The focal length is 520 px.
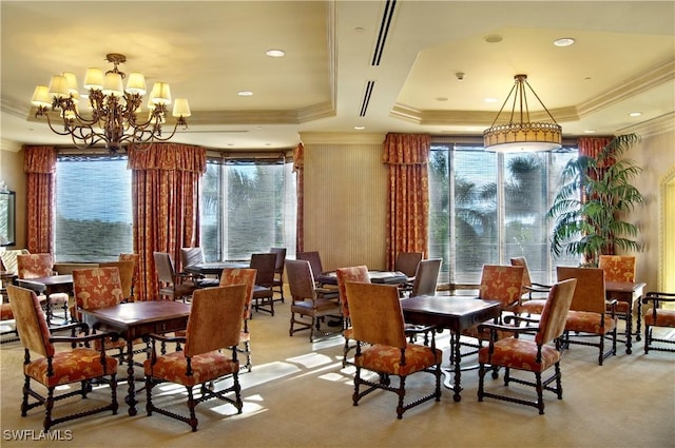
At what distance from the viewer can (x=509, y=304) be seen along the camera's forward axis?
5098 millimetres

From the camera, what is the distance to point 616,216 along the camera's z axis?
8148 mm

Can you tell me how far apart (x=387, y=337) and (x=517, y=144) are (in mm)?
2625

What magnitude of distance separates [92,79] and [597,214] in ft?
22.2

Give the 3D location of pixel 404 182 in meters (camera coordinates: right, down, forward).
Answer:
(1.05, -0.64, 8.14)

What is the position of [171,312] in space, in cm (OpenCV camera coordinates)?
(-131, 70, 411)

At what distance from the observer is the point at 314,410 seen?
392 cm

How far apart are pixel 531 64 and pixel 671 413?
3.41 metres

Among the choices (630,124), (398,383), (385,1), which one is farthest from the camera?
(630,124)

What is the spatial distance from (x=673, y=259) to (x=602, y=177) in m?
1.58

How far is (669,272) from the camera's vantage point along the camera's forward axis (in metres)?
7.24

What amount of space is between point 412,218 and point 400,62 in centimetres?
388

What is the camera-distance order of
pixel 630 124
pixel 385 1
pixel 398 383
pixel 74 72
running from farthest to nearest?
pixel 630 124 > pixel 74 72 > pixel 398 383 > pixel 385 1

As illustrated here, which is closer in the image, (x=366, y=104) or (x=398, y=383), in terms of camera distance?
(x=398, y=383)

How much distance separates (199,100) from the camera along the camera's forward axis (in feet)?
22.1

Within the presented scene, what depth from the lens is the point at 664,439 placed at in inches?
135

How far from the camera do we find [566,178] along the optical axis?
8.55 metres

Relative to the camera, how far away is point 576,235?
8422 millimetres

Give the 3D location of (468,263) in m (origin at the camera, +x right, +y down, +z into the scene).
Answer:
(2.18, 0.65, 8.66)

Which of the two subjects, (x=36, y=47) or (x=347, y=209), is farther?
(x=347, y=209)

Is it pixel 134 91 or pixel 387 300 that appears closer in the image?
pixel 387 300

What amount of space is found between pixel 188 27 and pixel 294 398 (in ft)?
10.3

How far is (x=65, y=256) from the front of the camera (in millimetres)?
9555
